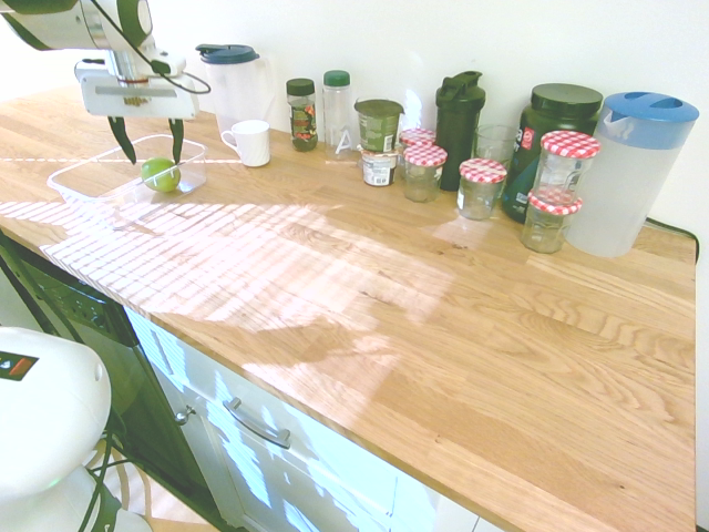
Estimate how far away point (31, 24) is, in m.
0.595
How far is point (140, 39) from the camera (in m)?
0.659
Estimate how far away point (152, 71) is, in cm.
74.6
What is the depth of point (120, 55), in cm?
72.2
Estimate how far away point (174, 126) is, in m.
0.826
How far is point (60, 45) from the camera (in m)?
0.636
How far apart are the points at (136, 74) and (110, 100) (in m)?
0.086
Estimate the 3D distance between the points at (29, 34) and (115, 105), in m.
0.188
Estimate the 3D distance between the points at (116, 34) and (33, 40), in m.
0.113
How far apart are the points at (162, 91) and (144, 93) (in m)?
0.033
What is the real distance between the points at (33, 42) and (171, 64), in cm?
19.1
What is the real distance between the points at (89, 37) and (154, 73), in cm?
12.8
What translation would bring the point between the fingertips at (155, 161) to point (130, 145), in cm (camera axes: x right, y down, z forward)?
-3.9, -2.5, -2.4
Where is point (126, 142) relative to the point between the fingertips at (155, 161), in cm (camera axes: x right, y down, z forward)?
-3.9, -2.8, -3.5
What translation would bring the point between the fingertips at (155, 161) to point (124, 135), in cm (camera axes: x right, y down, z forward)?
-4.0, -3.8, -4.3
